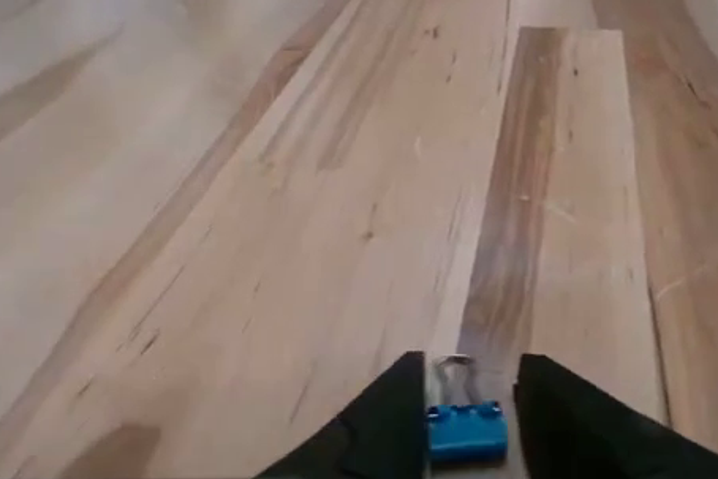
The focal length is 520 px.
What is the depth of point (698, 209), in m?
0.113
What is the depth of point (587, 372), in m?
0.091
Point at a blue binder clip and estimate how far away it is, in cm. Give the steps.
Position in the image: (467, 426)
Edges: (464, 356), (468, 461)
Apparent size = √((468 − 464)² + (461 − 356)²) = 105 px
True size ≈ 1.8 cm
Distance = focal length × true size / apparent size = 520 × 1.8 / 105 = 8.9 cm
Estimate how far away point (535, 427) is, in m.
0.088
